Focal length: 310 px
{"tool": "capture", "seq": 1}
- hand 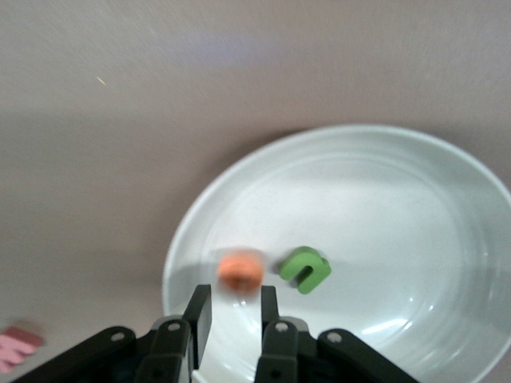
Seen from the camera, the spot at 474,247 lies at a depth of 172 millimetres.
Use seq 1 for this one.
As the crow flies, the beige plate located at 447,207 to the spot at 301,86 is 102 millimetres.
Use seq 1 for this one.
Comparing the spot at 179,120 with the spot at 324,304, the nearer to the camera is the spot at 179,120.
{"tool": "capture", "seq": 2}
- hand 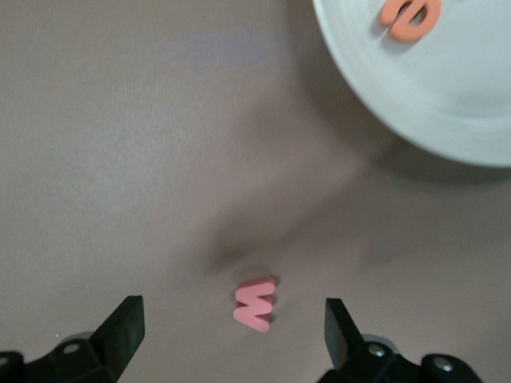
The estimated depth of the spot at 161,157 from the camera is 182 millimetres.
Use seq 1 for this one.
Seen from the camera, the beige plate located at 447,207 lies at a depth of 166 millimetres.
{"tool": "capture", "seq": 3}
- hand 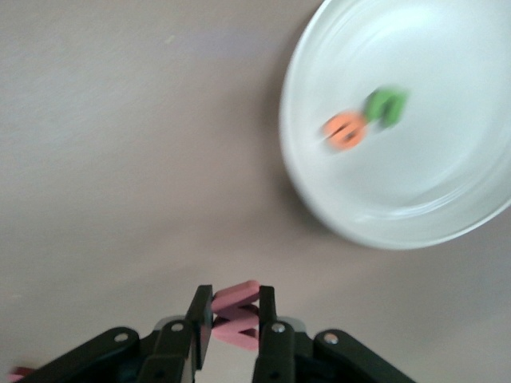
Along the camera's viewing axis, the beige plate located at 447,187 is 242 millimetres out.
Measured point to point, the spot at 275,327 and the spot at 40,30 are 224 millimetres apart.
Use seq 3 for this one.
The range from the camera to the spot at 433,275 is 275 millimetres.
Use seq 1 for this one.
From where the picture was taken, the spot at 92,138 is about 171 millimetres away.
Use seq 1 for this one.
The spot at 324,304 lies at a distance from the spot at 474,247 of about 92 millimetres.
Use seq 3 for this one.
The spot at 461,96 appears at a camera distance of 219 millimetres.
